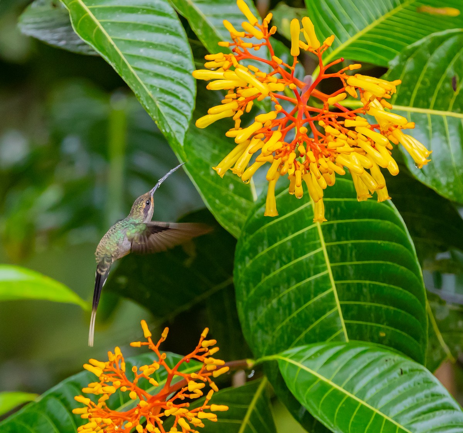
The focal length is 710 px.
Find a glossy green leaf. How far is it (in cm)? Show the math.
Position in the image: (330, 276)
Endpoints: (235, 261), (423, 290)
Span in pixels = √((423 - 235)² + (290 - 261)²) = 190 px
True span ≈ 13.0 cm
Distance = focal length · true span / span in pixels = 710 · 13.0 / 190 = 48.6 cm
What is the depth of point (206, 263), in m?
0.608
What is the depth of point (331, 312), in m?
0.484
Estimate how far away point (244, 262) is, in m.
0.490
